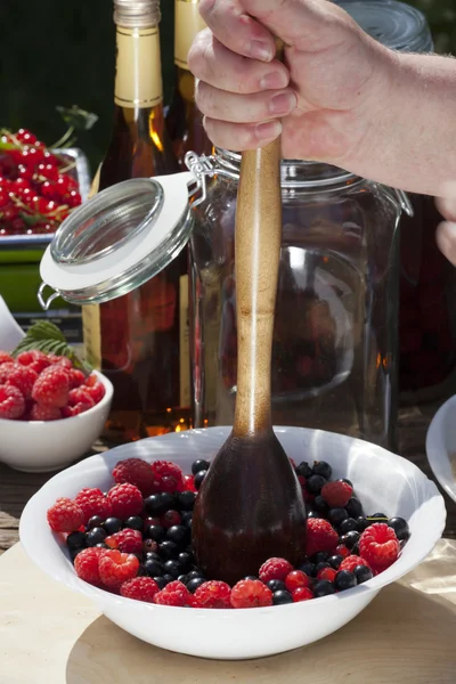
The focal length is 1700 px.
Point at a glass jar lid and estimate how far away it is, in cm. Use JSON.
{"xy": [119, 239], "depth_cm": 90.4}
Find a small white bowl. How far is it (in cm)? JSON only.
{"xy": [259, 623], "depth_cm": 79.2}
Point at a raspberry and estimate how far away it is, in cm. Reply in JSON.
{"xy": [379, 546], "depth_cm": 83.2}
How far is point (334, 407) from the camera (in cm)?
100.6
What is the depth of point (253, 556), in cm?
84.1
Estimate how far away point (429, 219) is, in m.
1.088
